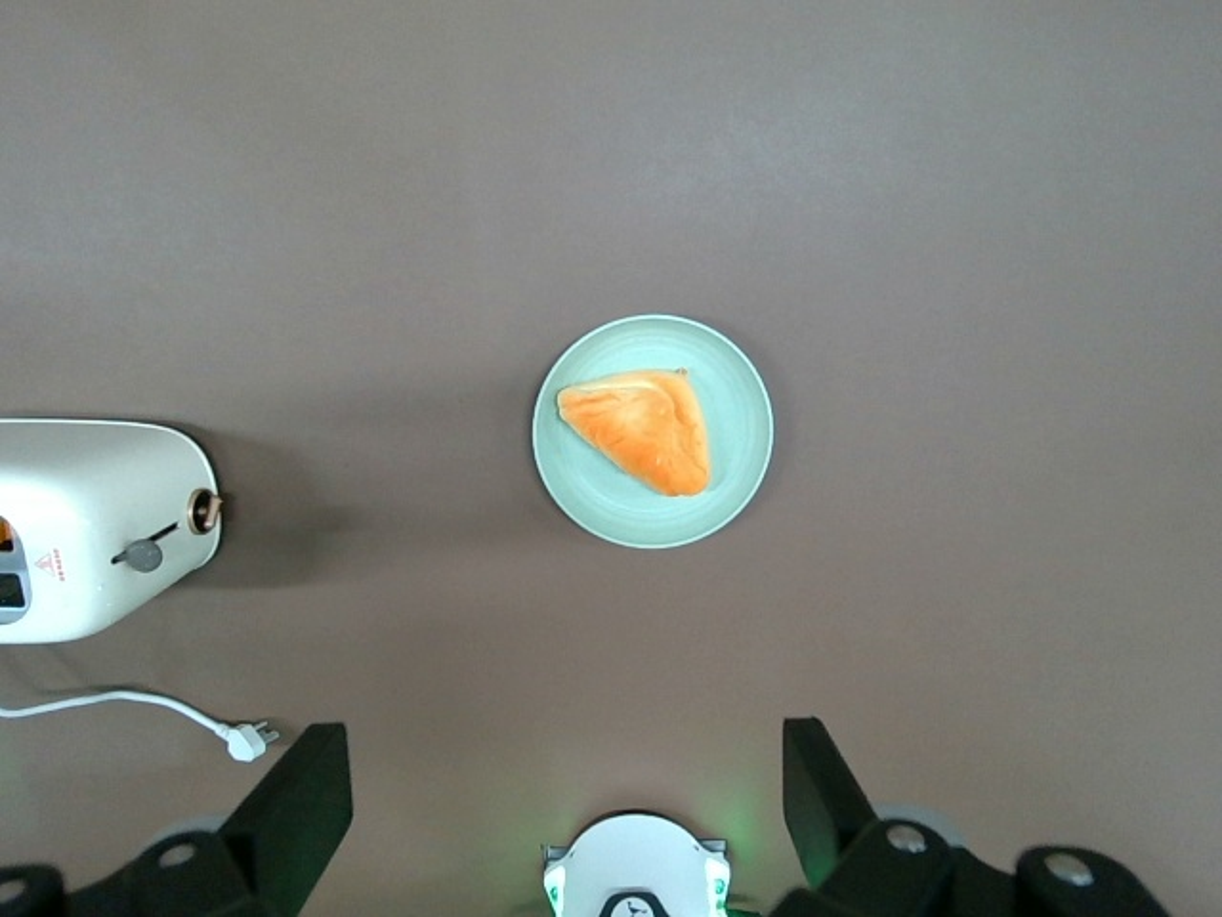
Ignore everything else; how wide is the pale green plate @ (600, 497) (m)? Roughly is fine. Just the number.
0.20
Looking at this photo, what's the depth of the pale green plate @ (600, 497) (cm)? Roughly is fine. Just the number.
64
